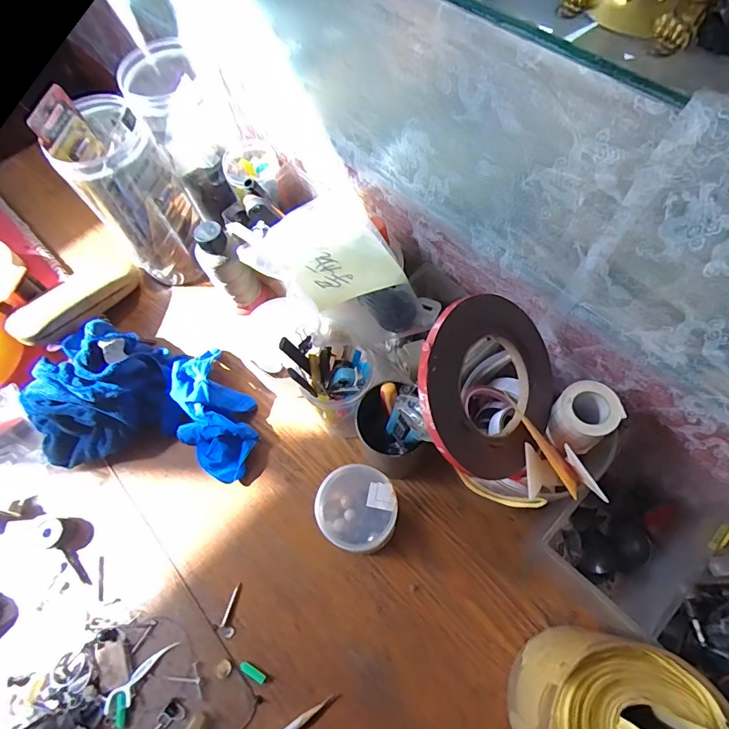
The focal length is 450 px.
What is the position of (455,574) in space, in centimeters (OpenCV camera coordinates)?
(8.9, 20.4, 43.5)

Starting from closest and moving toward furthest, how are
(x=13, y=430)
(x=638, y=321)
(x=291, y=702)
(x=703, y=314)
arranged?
(x=703, y=314)
(x=638, y=321)
(x=291, y=702)
(x=13, y=430)

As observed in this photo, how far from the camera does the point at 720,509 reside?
376 mm

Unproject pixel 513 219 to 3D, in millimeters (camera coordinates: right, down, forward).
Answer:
(115, -111, 341)

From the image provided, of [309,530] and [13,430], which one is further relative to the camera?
[13,430]

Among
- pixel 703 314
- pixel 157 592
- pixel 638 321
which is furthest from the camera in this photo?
pixel 157 592

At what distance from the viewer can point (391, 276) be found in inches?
15.13

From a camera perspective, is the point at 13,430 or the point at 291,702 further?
the point at 13,430

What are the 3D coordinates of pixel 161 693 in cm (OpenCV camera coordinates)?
(-18.0, 29.2, 40.0)

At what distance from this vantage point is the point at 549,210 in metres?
0.311

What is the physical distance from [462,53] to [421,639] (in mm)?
466

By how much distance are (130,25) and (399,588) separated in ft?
2.668

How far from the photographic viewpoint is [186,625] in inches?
16.71

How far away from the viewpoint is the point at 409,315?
0.385 m

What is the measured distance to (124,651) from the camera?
41.4 cm

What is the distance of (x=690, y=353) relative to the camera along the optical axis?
0.303 m

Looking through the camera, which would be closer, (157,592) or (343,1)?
(343,1)

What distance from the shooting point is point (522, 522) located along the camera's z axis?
43.9 cm

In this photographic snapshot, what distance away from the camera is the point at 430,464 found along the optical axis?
0.468 meters

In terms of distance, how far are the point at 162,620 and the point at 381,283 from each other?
1.235 ft

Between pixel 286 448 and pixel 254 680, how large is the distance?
21.0 cm

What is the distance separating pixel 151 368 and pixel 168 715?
0.326m

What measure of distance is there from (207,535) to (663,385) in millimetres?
438
